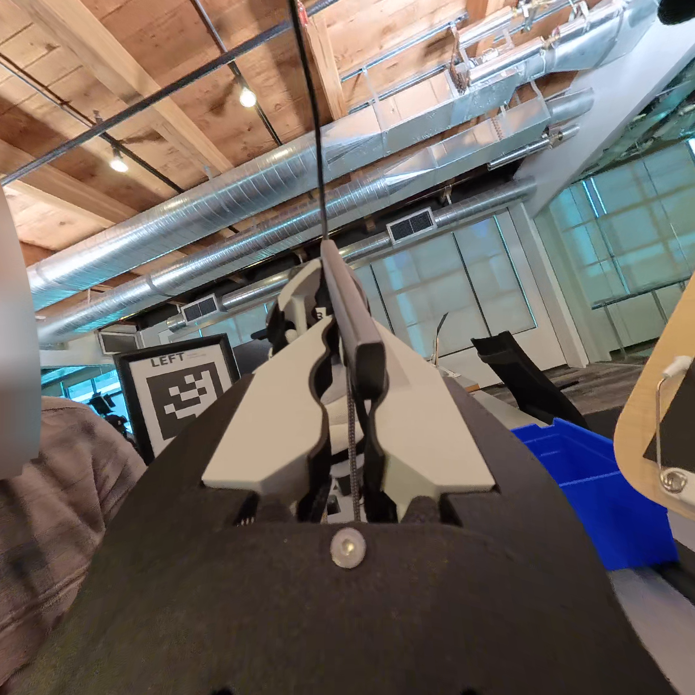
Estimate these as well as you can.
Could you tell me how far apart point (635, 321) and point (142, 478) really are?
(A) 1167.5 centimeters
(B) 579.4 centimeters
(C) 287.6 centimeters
(B)
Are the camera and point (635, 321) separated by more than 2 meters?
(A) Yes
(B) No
(A)
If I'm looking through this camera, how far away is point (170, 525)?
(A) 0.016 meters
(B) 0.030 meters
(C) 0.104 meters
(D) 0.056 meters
(D)
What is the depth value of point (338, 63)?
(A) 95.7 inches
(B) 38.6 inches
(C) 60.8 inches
(A)
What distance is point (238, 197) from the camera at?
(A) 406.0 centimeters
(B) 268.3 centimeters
(B)
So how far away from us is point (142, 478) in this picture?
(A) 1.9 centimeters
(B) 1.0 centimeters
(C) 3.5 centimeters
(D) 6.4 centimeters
(D)
